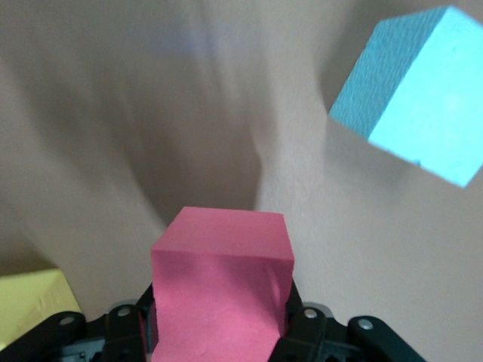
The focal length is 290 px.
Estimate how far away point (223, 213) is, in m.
0.16
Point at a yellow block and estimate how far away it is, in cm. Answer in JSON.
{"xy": [32, 297], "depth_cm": 19.4}
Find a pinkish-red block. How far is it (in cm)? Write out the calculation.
Position in the image: (223, 262)
Endpoints: (153, 284), (290, 284)
Apparent size = 290 - 153 = 137 px
Actual size ≈ 5.7 cm
Depth = focal length × actual size / apparent size = 290 × 5.7 / 137 = 12.1 cm
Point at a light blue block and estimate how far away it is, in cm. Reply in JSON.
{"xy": [410, 97], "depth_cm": 12.6}
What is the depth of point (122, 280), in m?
0.23
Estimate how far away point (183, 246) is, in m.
0.12
